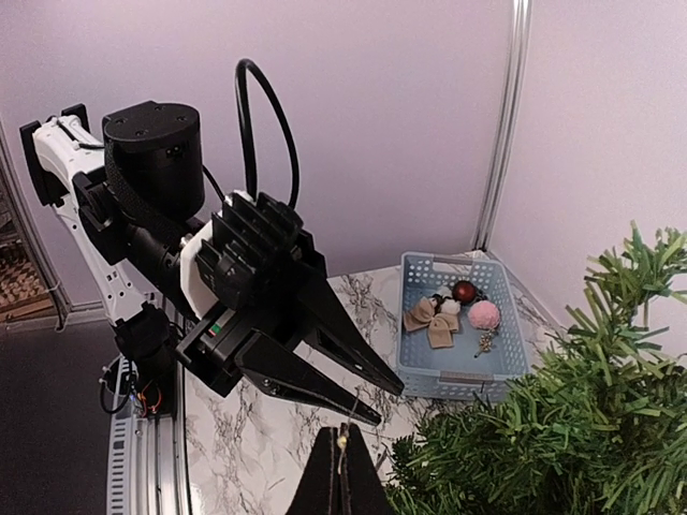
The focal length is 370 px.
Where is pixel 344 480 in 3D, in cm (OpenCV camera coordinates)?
(0.2, 4.8, 6.9)

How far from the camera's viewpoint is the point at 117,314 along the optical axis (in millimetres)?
458

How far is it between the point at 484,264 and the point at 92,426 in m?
0.78

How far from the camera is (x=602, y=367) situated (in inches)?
3.77

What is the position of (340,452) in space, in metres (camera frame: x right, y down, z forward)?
(0.001, 0.045, 0.077)

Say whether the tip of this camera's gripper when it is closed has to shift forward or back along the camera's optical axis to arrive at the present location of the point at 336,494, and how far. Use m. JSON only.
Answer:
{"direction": "back", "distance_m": 0.026}

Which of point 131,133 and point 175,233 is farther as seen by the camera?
point 175,233

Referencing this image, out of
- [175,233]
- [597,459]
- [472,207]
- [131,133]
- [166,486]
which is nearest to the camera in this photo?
[597,459]

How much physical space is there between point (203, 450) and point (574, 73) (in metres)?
0.89

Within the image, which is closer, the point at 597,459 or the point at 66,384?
the point at 597,459

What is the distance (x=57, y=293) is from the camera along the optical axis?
640 mm

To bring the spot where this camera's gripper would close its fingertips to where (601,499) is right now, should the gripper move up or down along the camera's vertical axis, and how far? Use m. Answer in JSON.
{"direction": "down", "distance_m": 0.044}

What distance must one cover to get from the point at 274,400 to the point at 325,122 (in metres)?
0.49

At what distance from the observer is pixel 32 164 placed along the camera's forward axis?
0.34m

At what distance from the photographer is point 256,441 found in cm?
47.9

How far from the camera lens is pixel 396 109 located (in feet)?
2.22

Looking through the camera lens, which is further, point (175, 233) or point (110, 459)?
point (110, 459)

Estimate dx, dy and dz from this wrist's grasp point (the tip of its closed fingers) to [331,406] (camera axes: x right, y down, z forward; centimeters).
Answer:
(-0.3, 3.0, 9.4)

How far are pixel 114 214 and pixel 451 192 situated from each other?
29.03 inches

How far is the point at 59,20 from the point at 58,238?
1.360 ft

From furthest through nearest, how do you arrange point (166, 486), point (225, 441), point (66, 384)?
point (66, 384) → point (225, 441) → point (166, 486)

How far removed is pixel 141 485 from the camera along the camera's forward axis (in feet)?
1.32

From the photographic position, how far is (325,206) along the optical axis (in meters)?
0.75

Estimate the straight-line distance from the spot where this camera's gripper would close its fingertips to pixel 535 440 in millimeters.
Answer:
85

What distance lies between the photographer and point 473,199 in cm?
85.2

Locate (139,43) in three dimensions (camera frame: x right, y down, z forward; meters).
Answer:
(-0.315, -0.340, 0.472)

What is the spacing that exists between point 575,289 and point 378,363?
0.64 metres
